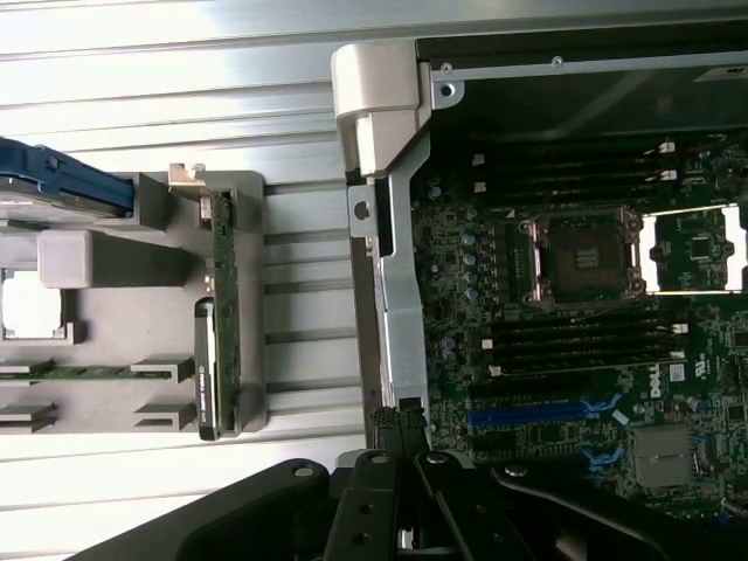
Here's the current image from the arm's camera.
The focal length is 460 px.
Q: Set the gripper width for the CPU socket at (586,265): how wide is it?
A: Something like 83 mm.
